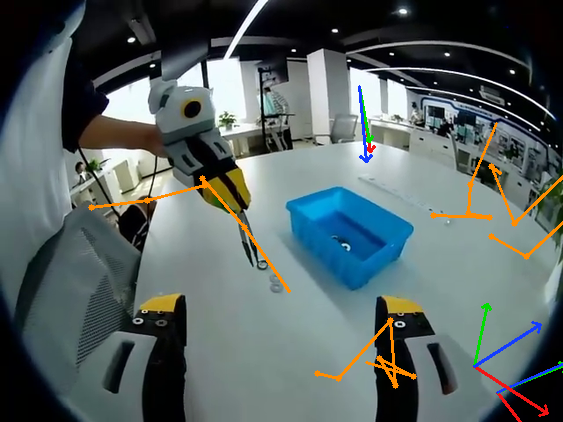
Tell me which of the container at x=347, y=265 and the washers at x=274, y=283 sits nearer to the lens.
the container
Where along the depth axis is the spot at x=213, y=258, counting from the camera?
27.1 cm
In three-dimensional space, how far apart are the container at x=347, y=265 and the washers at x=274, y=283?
9.3 cm
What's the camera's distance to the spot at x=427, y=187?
43.4 cm
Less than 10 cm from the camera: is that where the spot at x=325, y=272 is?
no
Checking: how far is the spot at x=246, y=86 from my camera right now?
349.4 cm
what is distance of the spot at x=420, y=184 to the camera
45.4 cm
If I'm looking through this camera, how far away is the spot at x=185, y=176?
18.3 cm
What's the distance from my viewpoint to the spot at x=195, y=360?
13.2 cm
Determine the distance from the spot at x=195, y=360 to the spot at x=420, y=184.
65.7 cm
